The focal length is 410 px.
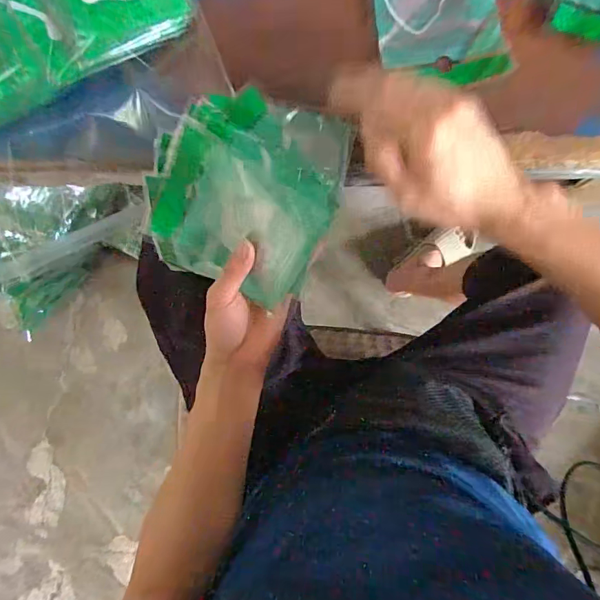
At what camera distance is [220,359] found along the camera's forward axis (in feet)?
1.21

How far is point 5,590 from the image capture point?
3.671 feet

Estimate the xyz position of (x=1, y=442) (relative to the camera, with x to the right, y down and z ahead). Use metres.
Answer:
(-0.803, 0.380, 1.075)

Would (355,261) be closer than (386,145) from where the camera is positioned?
No

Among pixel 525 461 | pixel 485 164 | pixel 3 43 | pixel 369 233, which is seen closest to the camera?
pixel 485 164

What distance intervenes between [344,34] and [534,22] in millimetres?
159

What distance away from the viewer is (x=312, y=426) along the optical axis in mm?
437

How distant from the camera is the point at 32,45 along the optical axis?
34.7 cm

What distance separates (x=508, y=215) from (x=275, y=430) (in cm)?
28.6

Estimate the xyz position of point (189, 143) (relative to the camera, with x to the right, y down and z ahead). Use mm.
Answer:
(-91, -129, 326)

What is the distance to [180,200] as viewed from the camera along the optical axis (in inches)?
13.82

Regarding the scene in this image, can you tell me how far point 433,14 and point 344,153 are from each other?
0.14m

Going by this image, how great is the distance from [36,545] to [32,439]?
30.1 cm

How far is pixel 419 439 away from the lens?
1.459ft

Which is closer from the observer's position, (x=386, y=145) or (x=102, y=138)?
(x=386, y=145)

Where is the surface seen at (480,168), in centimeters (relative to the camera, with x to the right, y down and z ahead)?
(12.4, -9.1, 28.4)

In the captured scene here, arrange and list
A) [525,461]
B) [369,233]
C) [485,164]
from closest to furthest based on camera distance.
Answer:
[485,164] → [525,461] → [369,233]

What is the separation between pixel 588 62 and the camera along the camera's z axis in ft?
1.11

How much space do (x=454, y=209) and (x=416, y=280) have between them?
751 mm

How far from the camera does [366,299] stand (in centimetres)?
108.8

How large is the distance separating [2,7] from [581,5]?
19.81 inches

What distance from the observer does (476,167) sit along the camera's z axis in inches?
11.13

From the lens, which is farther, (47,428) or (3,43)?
(47,428)
